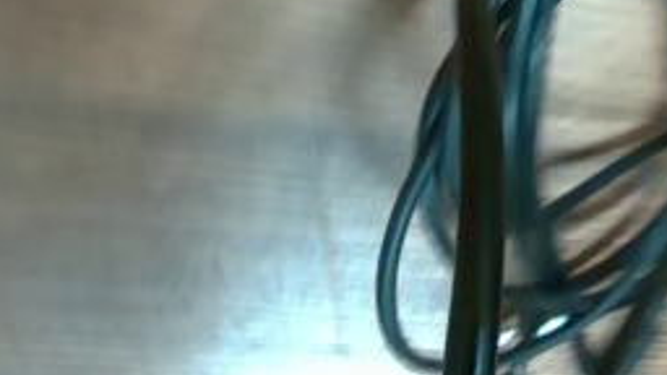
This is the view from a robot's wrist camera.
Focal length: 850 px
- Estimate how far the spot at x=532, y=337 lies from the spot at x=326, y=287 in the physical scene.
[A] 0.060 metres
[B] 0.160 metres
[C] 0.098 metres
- A
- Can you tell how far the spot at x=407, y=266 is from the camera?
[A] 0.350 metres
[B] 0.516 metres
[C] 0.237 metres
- C
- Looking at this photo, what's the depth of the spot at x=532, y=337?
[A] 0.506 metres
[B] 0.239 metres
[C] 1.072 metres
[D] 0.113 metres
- B
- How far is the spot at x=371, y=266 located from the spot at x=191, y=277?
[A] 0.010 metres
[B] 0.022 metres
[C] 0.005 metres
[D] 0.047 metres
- D
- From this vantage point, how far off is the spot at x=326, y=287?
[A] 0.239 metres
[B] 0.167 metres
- A
